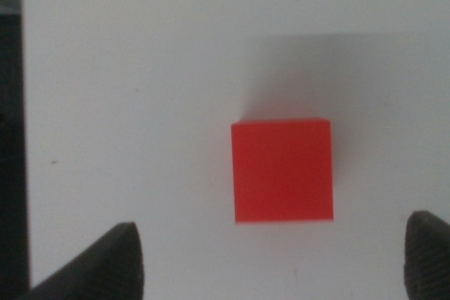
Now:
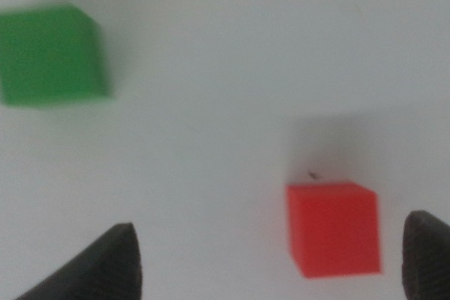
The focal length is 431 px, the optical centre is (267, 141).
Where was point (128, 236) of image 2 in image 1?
on the gripper
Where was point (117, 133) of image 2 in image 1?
out of view
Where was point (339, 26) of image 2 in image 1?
out of view
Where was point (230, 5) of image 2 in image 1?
out of view
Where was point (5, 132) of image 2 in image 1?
out of view
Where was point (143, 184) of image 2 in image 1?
out of view
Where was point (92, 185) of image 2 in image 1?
out of view
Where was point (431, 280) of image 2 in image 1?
on the gripper
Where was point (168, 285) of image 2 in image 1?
out of view
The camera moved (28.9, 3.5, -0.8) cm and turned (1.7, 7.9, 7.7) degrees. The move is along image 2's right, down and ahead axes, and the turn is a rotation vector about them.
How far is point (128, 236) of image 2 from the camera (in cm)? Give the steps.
Match in image 1: it moves with the camera, so can't triangulate
Estimated depth ≈ 10.7 cm
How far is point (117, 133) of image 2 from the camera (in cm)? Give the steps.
Match in image 1: out of view, so can't triangulate
Estimated depth ≈ 28.4 cm
